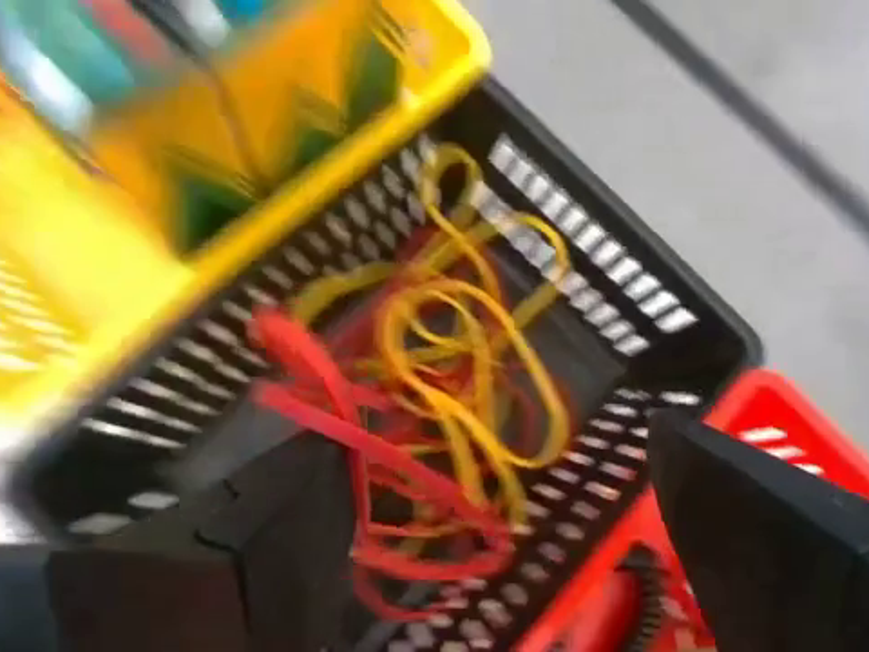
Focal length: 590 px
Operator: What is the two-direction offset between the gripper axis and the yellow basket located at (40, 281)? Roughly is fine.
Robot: Left 14 centimetres, up 1 centimetre.
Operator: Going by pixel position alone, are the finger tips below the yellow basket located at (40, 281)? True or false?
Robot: True.
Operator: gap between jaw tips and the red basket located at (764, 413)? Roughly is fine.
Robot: 8 centimetres.
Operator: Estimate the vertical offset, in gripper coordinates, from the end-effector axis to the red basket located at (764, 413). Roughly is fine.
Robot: You'd move 2 centimetres down.
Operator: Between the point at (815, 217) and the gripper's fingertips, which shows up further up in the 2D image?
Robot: The point at (815, 217) is further up in the 2D image.
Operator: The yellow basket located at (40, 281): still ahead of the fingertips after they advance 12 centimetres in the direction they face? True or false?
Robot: False.
